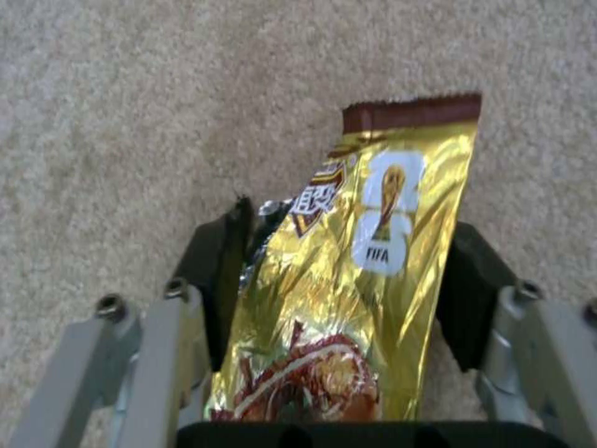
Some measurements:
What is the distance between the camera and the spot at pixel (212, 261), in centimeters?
Looks like 9.4cm.
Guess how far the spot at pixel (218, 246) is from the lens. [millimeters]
Roughly 100mm.
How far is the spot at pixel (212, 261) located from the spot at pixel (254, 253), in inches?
Best guess: 1.1in.
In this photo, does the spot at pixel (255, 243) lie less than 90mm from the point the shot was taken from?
nope
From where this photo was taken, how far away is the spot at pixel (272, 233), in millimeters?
Its depth is about 122mm.
